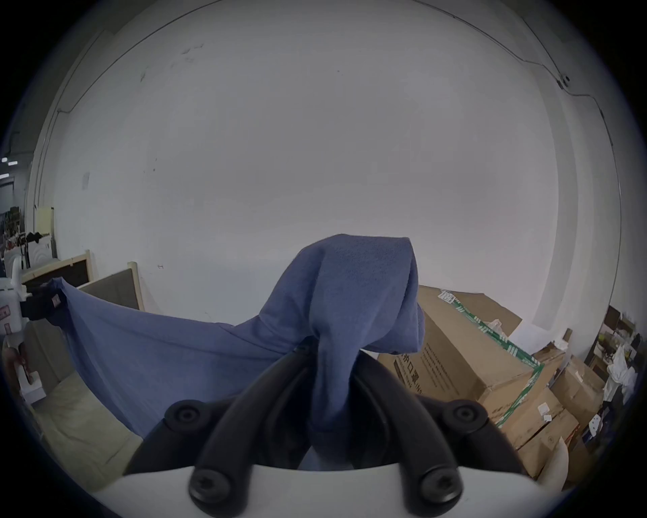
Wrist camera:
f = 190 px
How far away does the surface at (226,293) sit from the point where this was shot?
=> 84.6 cm
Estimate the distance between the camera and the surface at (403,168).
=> 70.0 cm
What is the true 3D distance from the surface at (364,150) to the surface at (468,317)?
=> 75.1 cm
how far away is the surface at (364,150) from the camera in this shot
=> 69.2 cm
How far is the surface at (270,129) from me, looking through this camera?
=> 67.9 cm
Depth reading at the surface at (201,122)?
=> 66.0 cm
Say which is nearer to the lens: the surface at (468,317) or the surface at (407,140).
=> the surface at (468,317)
